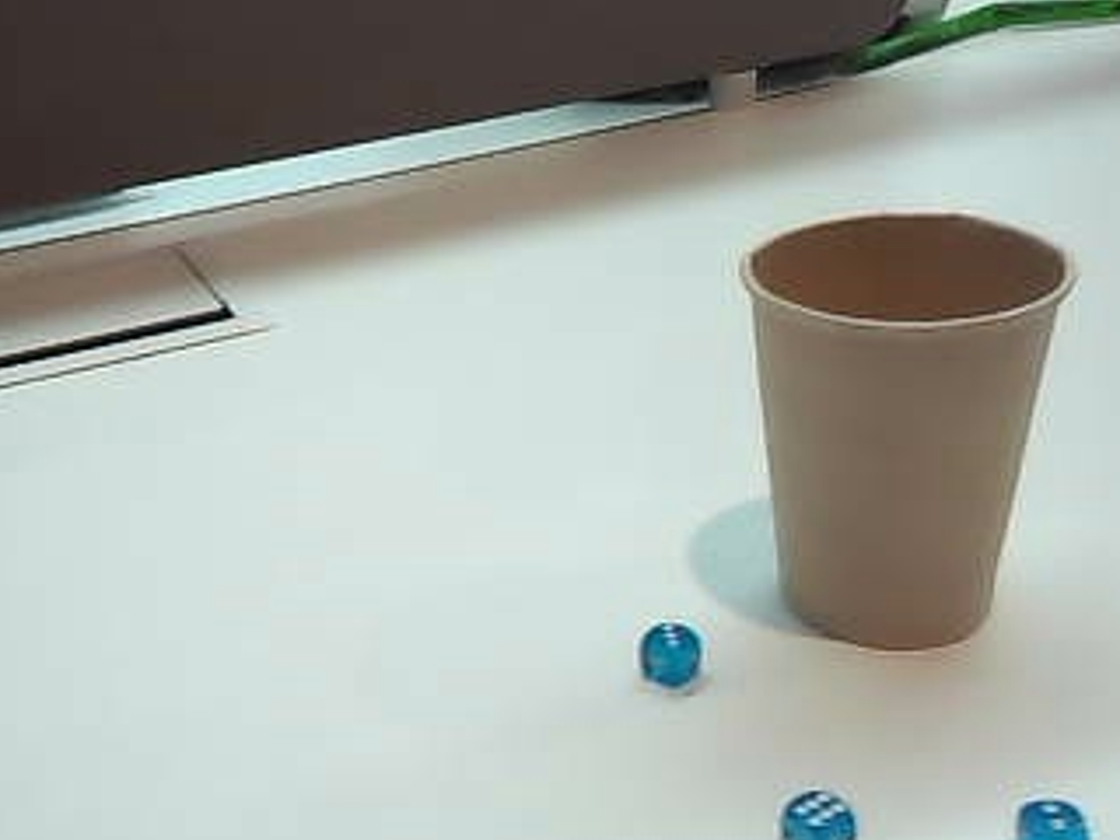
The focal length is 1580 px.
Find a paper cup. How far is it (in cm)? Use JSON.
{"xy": [897, 327], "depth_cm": 34.8}
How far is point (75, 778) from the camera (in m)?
0.379
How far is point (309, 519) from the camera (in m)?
0.480
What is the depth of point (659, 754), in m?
0.367
